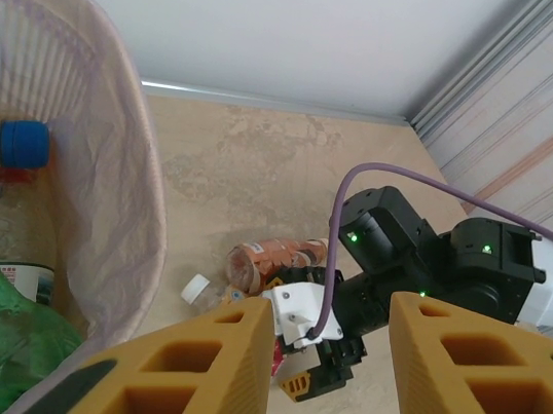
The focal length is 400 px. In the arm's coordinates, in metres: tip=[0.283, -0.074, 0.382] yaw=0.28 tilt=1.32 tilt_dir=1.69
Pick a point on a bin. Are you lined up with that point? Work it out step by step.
Bin: pixel (69, 77)
Going straight down, the gripper lands: below the picture
Offset right in the picture: about -0.115 m
Offset up in the picture: about 0.165 m
Picture right, in the arm's axes = (cos(yaw), sin(yaw)) = (cos(0.28), sin(0.28)) = (0.961, 0.276)
Picture up, in the arm's axes = (-sin(yaw), cos(yaw)) = (-0.276, 0.961)
Move = offset right * picture right + offset up * picture up = -0.115 * (0.961, 0.276) + 0.165 * (-0.276, 0.961) = (-0.156, 0.127) m
Goal = tip + move = (0.283, -0.074) + (-0.156, 0.127) = (0.127, 0.053) m
Length of the move = sqrt((-0.156)^2 + 0.127^2) = 0.201 m
Lined up (within 0.02 m)? 0.201 >= 0.02, so no
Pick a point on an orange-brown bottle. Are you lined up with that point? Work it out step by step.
Orange-brown bottle: pixel (252, 262)
Going straight down, the gripper lands: below the picture
Offset right in the picture: about 0.084 m
Offset up in the picture: about 0.212 m
Picture right, in the arm's axes = (cos(yaw), sin(yaw)) = (cos(0.28), sin(0.28)) = (0.961, 0.276)
Picture up, in the arm's axes = (-sin(yaw), cos(yaw)) = (-0.276, 0.961)
Move = offset right * picture right + offset up * picture up = 0.084 * (0.961, 0.276) + 0.212 * (-0.276, 0.961) = (0.022, 0.227) m
Goal = tip + move = (0.283, -0.074) + (0.022, 0.227) = (0.305, 0.153) m
Length of the move = sqrt(0.022^2 + 0.227^2) = 0.228 m
Lined up (within 0.02 m)? 0.228 >= 0.02, so no
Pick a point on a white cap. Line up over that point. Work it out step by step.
White cap: pixel (199, 283)
Going straight down, the gripper lands: below the picture
Offset right in the picture: about 0.046 m
Offset up in the picture: about 0.205 m
Picture right, in the arm's axes = (cos(yaw), sin(yaw)) = (cos(0.28), sin(0.28)) = (0.961, 0.276)
Picture up, in the arm's axes = (-sin(yaw), cos(yaw)) = (-0.276, 0.961)
Move = offset right * picture right + offset up * picture up = 0.046 * (0.961, 0.276) + 0.205 * (-0.276, 0.961) = (-0.012, 0.210) m
Goal = tip + move = (0.283, -0.074) + (-0.012, 0.210) = (0.271, 0.136) m
Length of the move = sqrt((-0.012)^2 + 0.210^2) = 0.210 m
Lined up already (within 0.02 m)? 0.210 >= 0.02, so no
